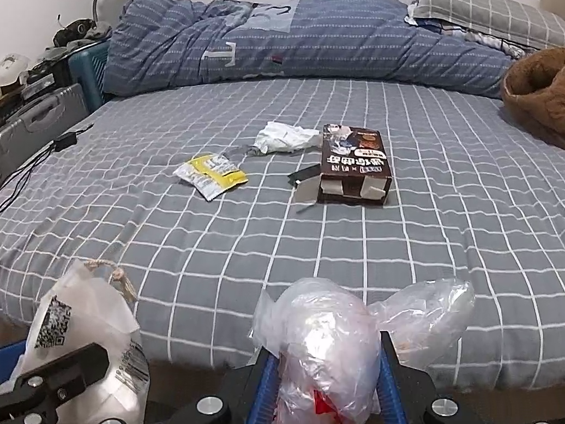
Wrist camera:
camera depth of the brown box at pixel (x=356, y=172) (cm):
41.3
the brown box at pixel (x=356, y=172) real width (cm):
9.1
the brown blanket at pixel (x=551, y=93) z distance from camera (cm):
58.7
